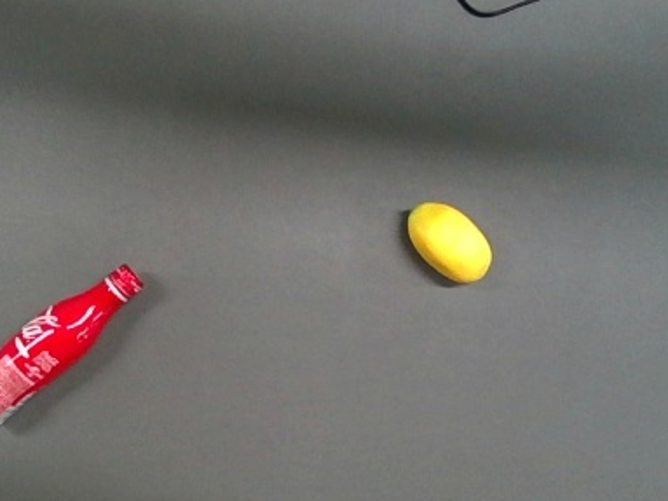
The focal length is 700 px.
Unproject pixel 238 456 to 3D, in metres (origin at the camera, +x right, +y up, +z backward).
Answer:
(-0.086, -0.185, -0.610)

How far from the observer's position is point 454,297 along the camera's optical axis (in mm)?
640

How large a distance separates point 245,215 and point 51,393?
0.763ft

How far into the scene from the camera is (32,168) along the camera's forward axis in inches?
23.08

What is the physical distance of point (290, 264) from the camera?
61.9 centimetres

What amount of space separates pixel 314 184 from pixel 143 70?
181mm

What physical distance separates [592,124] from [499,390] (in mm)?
257

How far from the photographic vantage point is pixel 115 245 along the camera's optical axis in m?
0.60

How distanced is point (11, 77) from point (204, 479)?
39.3 cm

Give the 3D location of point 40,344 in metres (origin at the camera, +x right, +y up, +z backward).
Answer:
(-0.236, -0.076, -0.536)

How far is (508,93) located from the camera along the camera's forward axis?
25.90 inches

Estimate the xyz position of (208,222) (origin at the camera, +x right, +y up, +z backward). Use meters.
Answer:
(-0.112, 0.025, -0.609)

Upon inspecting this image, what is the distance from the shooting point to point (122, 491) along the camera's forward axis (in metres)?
0.59

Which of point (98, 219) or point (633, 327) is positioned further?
point (633, 327)

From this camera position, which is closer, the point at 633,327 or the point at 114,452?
the point at 114,452

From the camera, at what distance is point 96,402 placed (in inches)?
23.20

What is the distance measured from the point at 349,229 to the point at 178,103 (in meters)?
0.19

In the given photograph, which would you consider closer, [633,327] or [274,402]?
[274,402]

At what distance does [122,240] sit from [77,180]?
0.215 ft

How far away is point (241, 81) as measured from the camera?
2.028ft

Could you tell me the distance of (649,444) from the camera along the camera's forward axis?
26.36 inches
